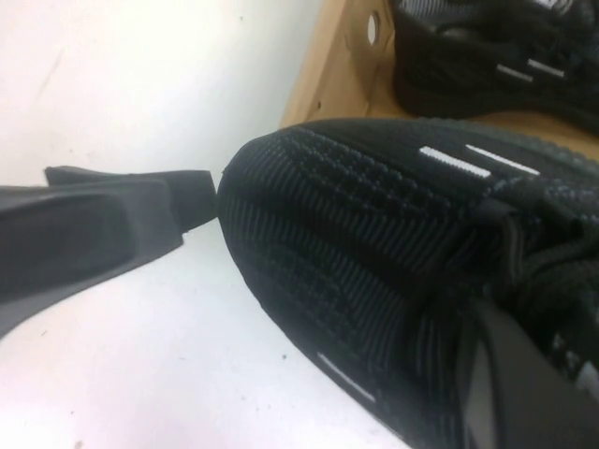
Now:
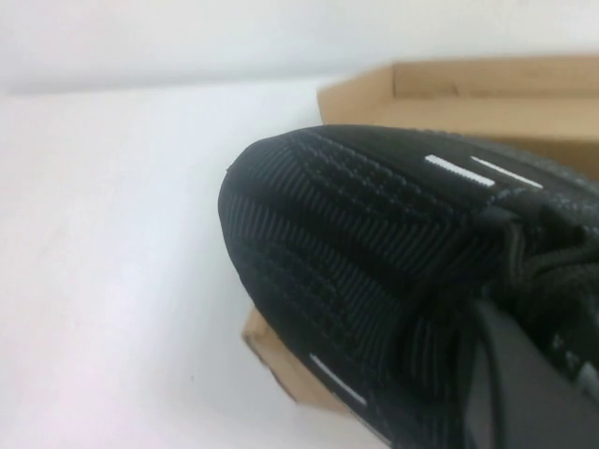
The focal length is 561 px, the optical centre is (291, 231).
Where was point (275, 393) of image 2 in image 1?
hidden
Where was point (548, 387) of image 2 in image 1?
on the gripper
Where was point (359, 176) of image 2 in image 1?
moved
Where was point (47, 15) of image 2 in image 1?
out of view
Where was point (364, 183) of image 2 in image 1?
moved
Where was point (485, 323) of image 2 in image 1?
on the gripper
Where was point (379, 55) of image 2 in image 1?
out of view
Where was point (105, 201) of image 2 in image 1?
[101, 26]
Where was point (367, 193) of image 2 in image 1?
moved
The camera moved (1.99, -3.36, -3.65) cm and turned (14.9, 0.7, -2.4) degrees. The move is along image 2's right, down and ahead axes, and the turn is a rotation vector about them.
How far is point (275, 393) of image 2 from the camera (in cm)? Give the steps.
Same point in image 1: hidden, so can't triangulate
Depth ≈ 51.5 cm
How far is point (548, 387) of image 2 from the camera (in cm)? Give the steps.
Same point in image 1: it moves with the camera, so can't triangulate
Depth ≈ 8.0 cm
